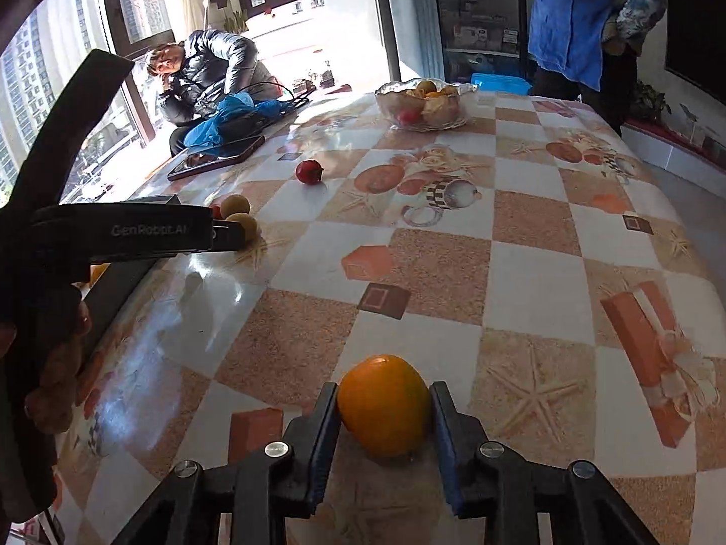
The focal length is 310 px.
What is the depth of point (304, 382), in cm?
14.0
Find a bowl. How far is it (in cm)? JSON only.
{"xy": [413, 110], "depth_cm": 28.2}
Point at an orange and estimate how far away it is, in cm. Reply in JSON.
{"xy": [382, 397], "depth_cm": 9.6}
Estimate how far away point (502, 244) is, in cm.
17.9
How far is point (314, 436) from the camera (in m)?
0.079
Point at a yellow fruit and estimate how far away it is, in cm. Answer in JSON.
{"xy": [254, 232], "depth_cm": 21.1}
